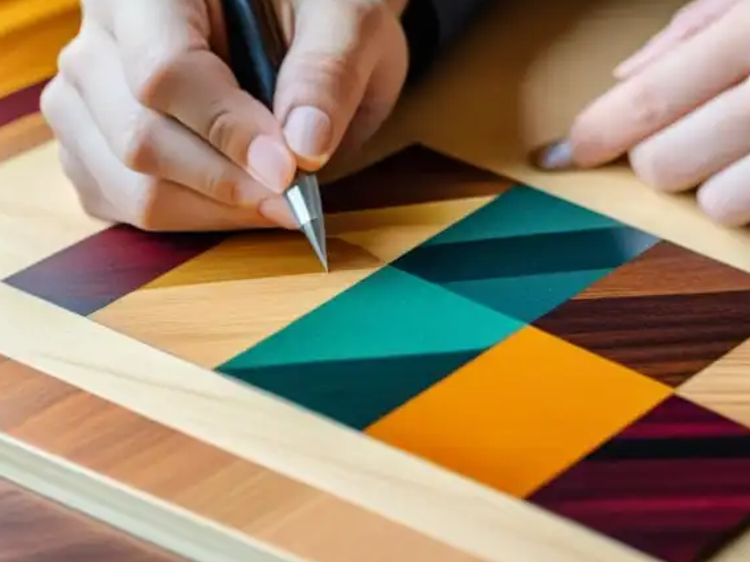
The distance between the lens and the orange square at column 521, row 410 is 61cm.
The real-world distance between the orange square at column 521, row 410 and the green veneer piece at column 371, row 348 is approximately 5cm.
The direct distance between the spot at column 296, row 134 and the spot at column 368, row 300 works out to 5cm.
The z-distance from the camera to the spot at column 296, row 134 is 67cm.
